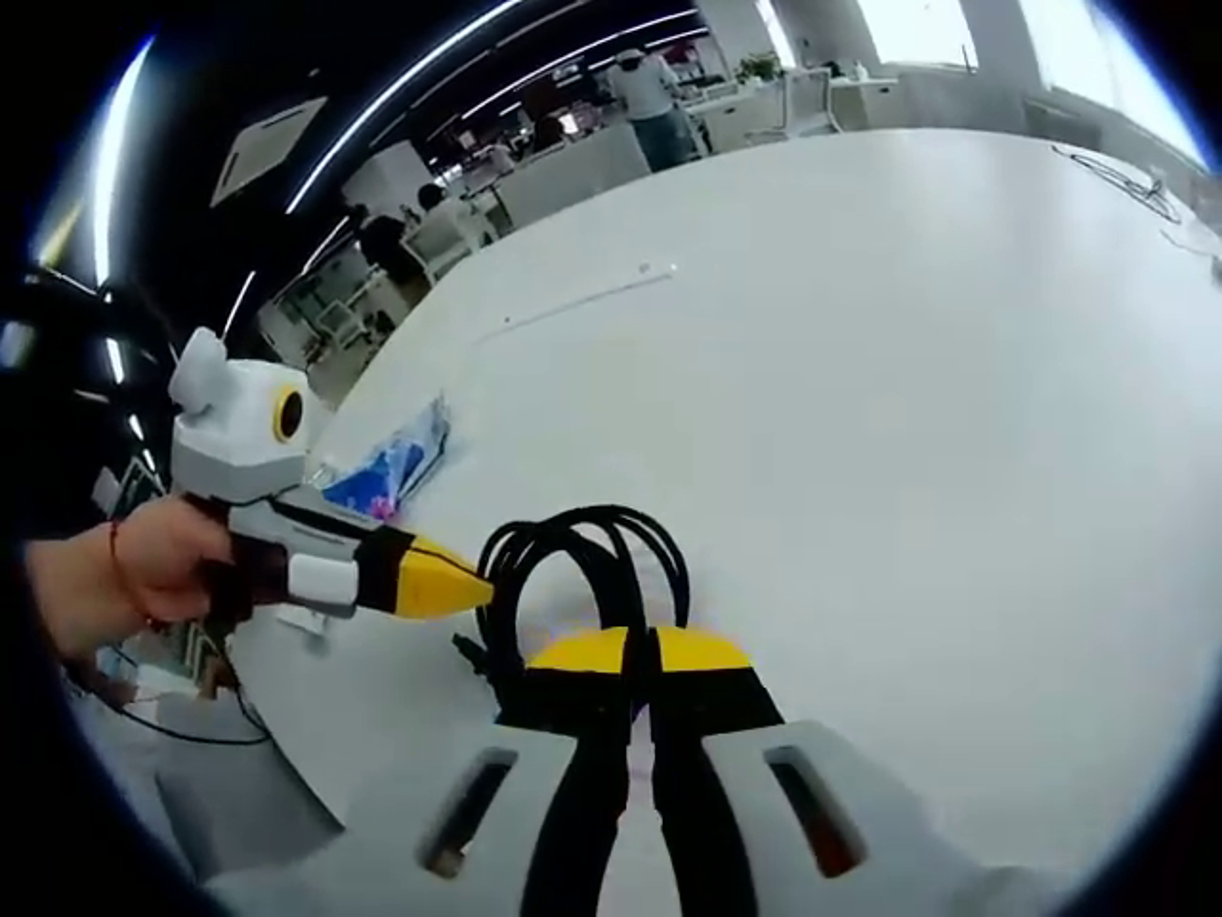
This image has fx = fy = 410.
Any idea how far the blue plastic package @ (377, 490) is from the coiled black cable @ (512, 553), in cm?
about 22.8 cm

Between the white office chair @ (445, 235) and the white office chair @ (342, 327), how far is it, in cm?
about 227.8 cm

